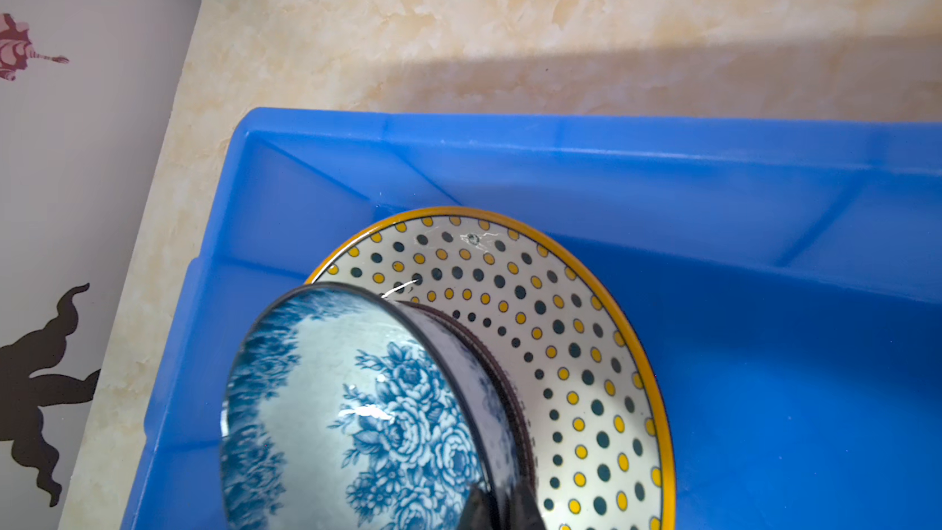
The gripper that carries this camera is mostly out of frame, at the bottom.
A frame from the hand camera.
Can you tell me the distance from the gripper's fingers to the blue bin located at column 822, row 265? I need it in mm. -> 146 mm
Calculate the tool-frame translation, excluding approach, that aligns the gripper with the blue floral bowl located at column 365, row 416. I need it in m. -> 0.053 m left; 0.026 m down
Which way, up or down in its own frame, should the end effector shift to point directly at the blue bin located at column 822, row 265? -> up
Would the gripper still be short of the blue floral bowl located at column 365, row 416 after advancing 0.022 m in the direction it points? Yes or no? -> yes
